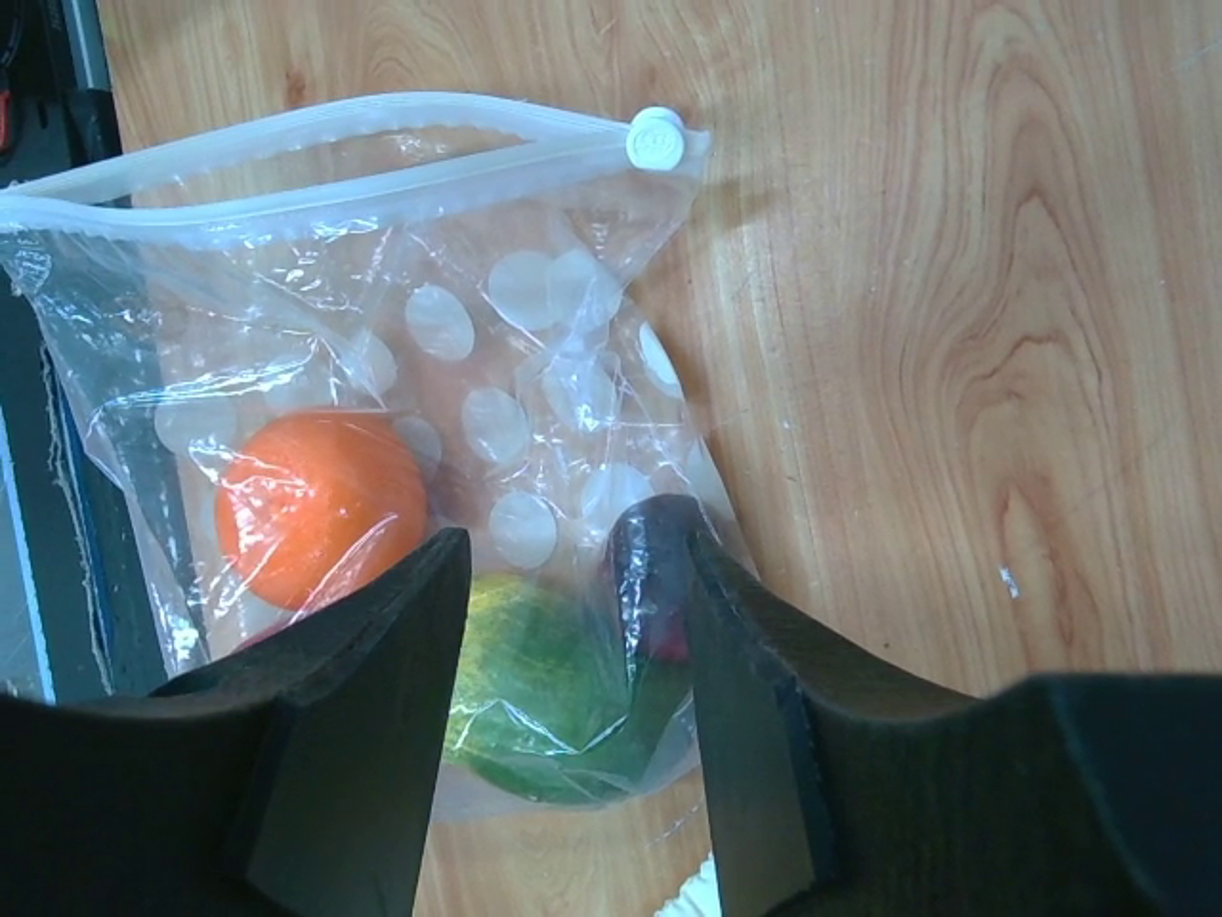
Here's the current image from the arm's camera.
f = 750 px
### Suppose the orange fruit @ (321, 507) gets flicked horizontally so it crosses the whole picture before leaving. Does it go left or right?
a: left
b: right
b

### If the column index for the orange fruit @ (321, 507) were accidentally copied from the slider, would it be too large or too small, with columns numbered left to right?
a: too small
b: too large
b

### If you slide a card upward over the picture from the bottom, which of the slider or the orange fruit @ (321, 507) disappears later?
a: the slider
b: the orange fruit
a

